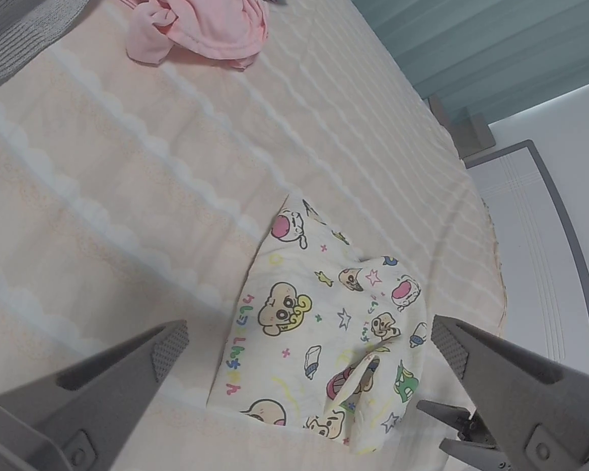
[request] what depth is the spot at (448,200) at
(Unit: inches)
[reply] It's roughly 30.3 inches from the lens.
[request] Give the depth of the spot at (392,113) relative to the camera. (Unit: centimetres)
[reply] Looks like 68.5 centimetres.
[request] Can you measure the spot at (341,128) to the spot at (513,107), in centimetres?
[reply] Around 161.6 centimetres.
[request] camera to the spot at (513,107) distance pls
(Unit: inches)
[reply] Approximately 47.3 inches.
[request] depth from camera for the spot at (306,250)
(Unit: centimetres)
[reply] About 25.3 centimetres.
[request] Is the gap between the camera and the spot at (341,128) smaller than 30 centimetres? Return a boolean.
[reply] false
